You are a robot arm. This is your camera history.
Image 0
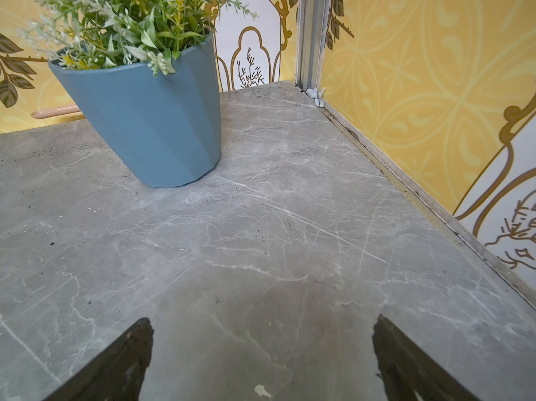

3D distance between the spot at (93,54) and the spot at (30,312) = 8 inches
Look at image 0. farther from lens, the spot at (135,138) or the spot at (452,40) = the spot at (452,40)
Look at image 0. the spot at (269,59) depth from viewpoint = 18 inches
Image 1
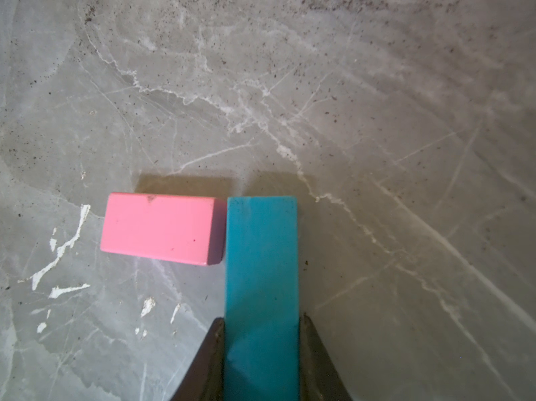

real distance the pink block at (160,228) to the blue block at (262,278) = 2 inches
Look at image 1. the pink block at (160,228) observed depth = 4 inches
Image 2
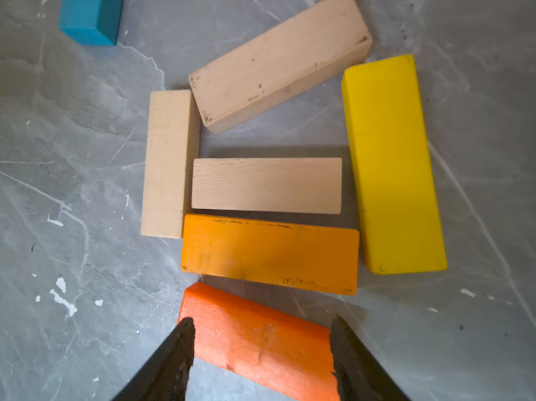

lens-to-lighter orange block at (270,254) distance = 4 inches
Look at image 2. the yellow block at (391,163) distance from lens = 4 inches
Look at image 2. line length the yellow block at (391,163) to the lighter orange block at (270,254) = 3 inches
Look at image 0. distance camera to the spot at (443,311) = 7 inches
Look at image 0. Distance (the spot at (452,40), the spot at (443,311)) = 10 inches
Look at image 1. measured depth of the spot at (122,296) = 5 inches
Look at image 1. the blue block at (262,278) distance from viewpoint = 3 inches
